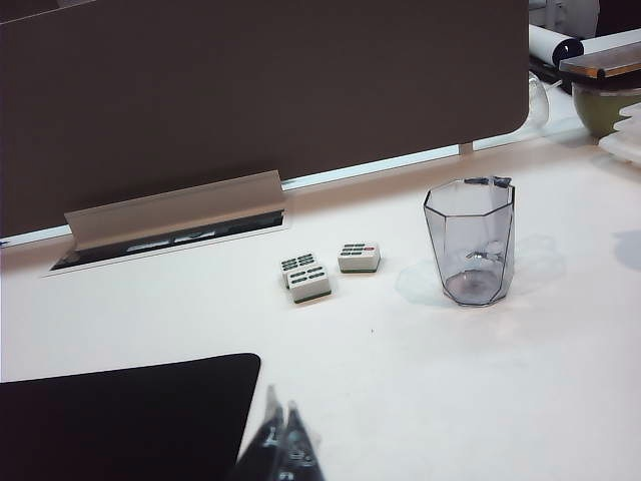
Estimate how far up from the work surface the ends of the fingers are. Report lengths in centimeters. 21.4 centimetres
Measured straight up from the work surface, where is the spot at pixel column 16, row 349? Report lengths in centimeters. 0.0 centimetres
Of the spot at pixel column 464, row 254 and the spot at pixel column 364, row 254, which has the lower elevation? The spot at pixel column 364, row 254
